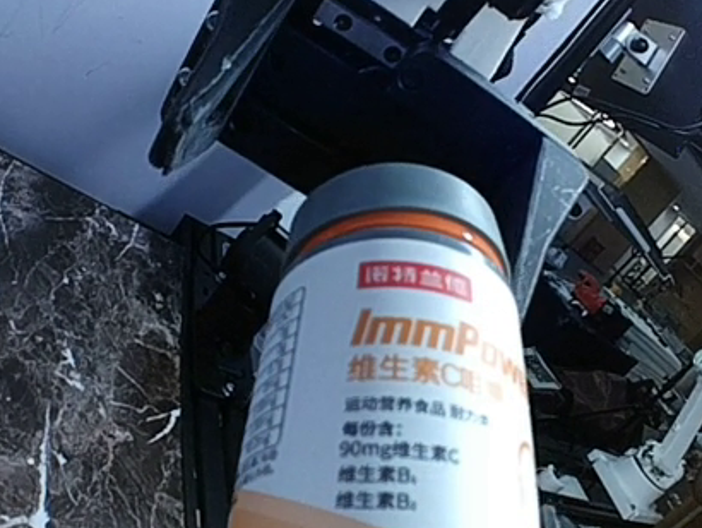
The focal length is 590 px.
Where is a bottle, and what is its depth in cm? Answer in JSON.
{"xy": [386, 522], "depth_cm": 6.9}
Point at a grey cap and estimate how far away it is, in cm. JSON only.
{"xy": [374, 187], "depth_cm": 12.0}
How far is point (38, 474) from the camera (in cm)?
34.1
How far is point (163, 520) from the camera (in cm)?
38.5
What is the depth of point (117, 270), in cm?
58.0
